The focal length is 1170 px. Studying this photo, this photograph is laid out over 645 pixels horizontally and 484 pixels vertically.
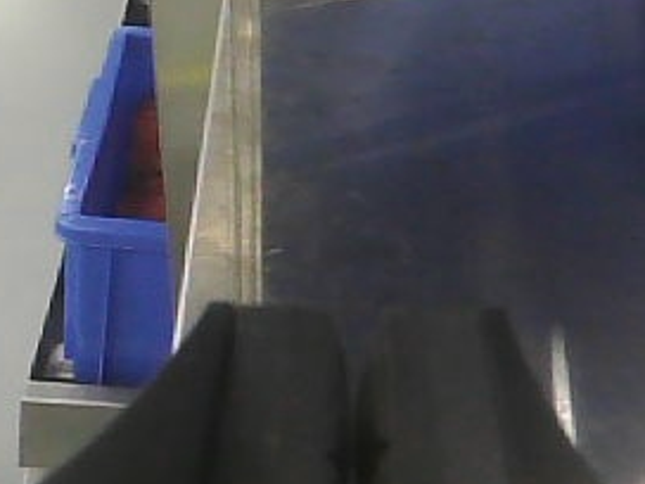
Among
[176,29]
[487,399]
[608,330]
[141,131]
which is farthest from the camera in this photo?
[141,131]

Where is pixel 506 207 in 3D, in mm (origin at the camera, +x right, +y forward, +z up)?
(54, 346, 10)

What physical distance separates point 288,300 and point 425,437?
21.3 centimetres

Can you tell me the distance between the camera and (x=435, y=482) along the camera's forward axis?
0.282 ft

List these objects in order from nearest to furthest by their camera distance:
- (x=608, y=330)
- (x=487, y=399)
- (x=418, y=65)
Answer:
(x=487, y=399) < (x=608, y=330) < (x=418, y=65)

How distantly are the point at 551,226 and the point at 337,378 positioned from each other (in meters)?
0.246

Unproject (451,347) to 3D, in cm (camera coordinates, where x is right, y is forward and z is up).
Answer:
(1.1, 10.3, -0.9)

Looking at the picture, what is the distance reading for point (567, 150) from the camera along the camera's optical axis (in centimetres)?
38.0

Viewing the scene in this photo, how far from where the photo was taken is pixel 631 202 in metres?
0.349

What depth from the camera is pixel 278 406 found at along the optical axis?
97mm

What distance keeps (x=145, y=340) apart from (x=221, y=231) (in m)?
0.640

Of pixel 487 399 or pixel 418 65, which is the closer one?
pixel 487 399

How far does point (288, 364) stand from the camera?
0.339 ft

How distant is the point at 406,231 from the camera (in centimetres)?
33.4

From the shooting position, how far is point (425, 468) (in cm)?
8.8

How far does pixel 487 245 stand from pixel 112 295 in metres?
0.633

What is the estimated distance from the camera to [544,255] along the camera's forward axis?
0.324 metres

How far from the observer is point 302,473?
8.9cm

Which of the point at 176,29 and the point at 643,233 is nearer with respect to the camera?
the point at 643,233

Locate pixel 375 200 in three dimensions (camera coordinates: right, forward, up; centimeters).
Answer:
(1.6, 34.8, 1.2)

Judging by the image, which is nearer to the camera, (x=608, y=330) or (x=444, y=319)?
(x=444, y=319)

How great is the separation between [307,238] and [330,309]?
26 mm

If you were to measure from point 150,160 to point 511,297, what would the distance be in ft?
2.856
